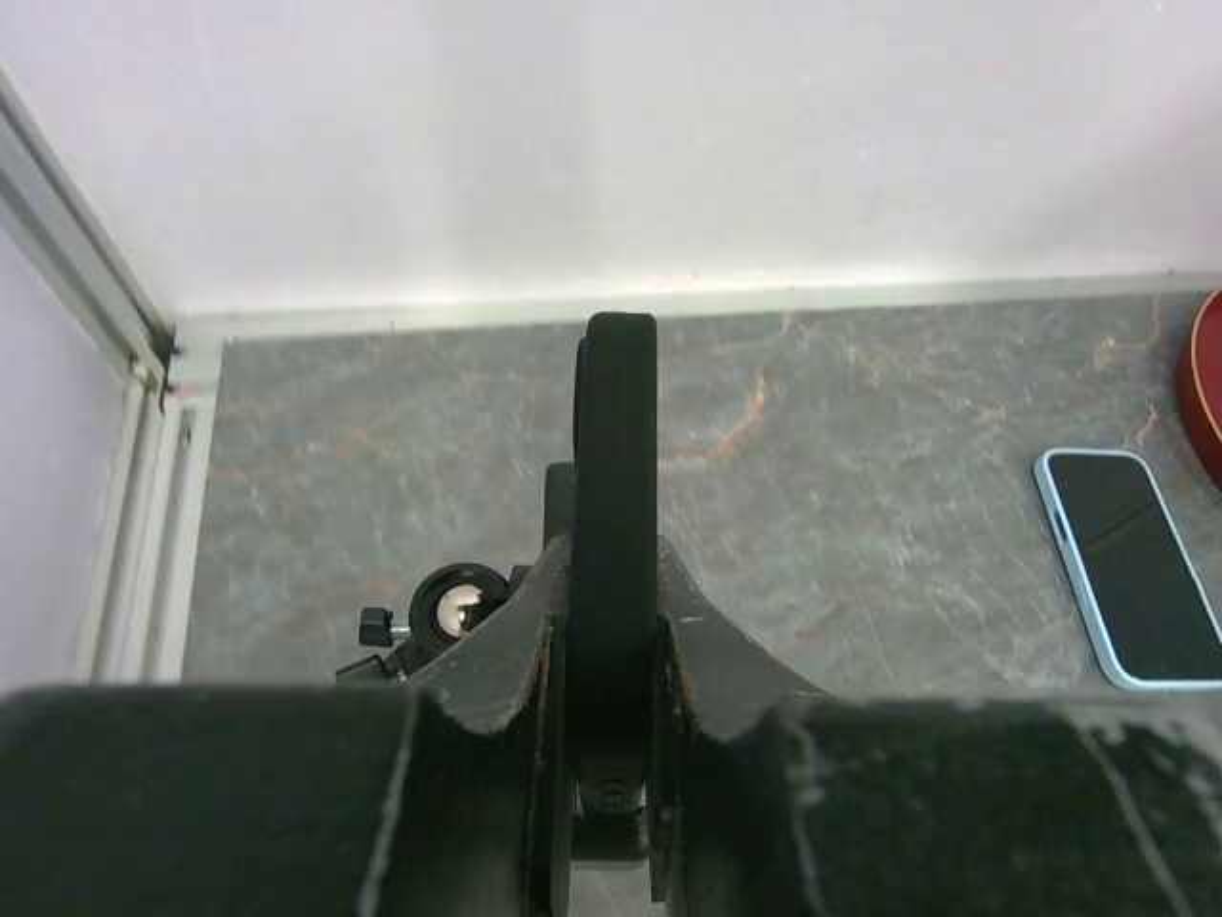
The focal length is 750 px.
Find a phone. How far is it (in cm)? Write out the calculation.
Pixel: (1152, 625)
Opposite edges: (1090, 450), (1174, 688)
Apparent size = √((1174 − 1090)² + (688 − 450)²) = 252 px
Real size ≈ 14.9 cm
Depth = focal length × real size / apparent size = 750 × 14.9 / 252 = 44.3 cm
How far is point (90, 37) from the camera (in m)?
0.34
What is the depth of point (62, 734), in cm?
3.4
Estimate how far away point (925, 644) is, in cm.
41.4
